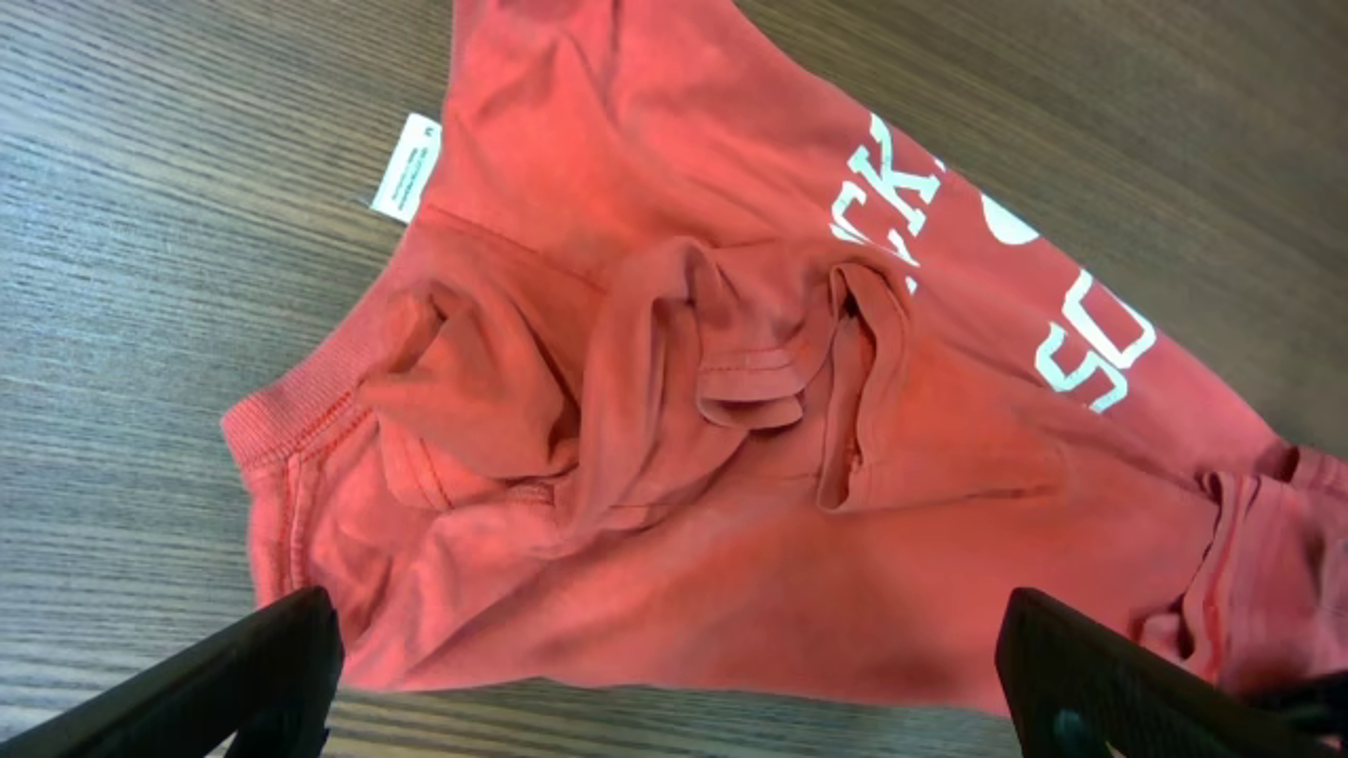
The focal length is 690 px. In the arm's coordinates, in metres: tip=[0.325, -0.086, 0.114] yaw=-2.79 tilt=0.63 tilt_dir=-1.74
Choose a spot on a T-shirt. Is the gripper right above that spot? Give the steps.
T-shirt: pixel (727, 407)
Going straight down, the gripper lands at: (544, 524)
Error right in the picture ≈ 0.056 m
Error up in the picture ≈ 0.035 m
Picture right, in the arm's axes = (cos(yaw), sin(yaw)) = (cos(-2.79), sin(-2.79)) = (-0.939, -0.344)
Picture up, in the arm's axes = (-sin(yaw), cos(yaw)) = (0.344, -0.939)
Move = error right · picture right + error up · picture up = 0.056 · (-0.939, -0.344) + 0.035 · (0.344, -0.939) = (-0.041, -0.052) m
New position = tip + move = (0.325, -0.086) + (-0.041, -0.052) = (0.284, -0.138) m
Length of the move = √((-0.041)² + (-0.052)²) = 0.066 m
Lined up (within 0.02 m)? 0.066 ≥ 0.02, so no
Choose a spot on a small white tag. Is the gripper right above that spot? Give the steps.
Small white tag: pixel (394, 203)
Going straight down, the gripper lands at: (544, 524)
Error right in the picture ≈ -0.044 m
Error up in the picture ≈ 0.095 m
Picture right, in the arm's axes = (cos(yaw), sin(yaw)) = (cos(-2.79), sin(-2.79)) = (-0.939, -0.344)
Picture up, in the arm's axes = (-sin(yaw), cos(yaw)) = (0.344, -0.939)
Move = error right · picture right + error up · picture up = -0.044 · (-0.939, -0.344) + 0.095 · (0.344, -0.939) = (0.074, -0.074) m
New position = tip + move = (0.325, -0.086) + (0.074, -0.074) = (0.399, -0.160) m
Length of the move = √(0.074² + (-0.074)²) = 0.105 m
Lined up (within 0.02 m)? 0.105 ≥ 0.02, so no
